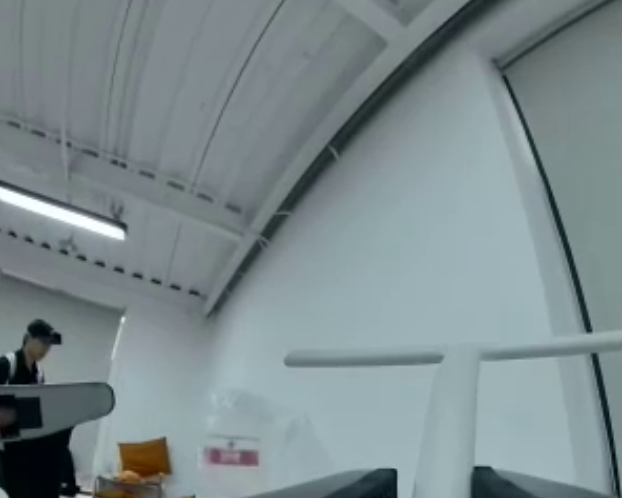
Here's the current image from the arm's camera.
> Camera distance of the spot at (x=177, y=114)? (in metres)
2.073 metres
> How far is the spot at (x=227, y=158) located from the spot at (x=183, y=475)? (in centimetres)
315.6 centimetres
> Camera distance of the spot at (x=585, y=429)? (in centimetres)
33.3 centimetres
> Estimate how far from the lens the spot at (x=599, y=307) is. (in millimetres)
458 millimetres
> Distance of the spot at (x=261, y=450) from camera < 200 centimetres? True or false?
true
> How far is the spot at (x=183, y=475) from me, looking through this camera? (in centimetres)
304.9 centimetres
